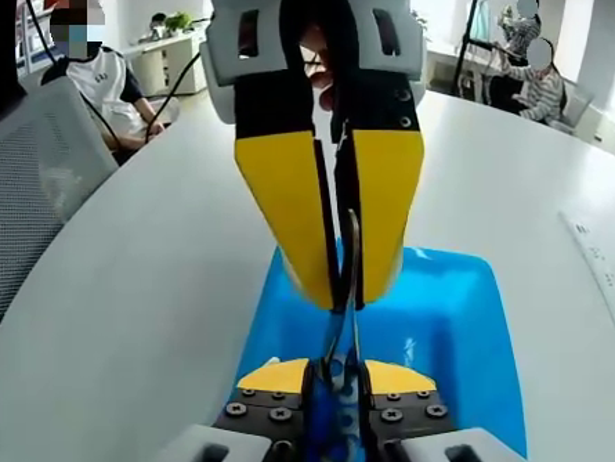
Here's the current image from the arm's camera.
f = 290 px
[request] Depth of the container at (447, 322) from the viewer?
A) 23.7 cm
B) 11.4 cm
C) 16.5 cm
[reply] C
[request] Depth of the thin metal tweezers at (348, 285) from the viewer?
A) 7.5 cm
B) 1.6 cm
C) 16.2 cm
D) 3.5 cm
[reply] A
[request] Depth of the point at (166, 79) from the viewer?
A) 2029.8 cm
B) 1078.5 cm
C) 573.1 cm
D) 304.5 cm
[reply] D
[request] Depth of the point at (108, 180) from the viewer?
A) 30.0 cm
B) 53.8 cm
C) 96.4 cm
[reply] A
